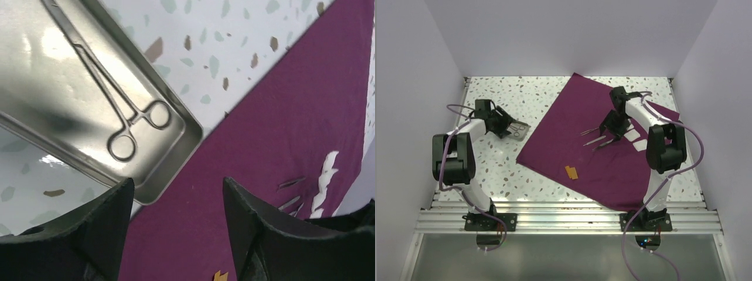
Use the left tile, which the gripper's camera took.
side-to-side offset of the shiny metal tray at [59, 70] from fingertips
7.9 cm to the left
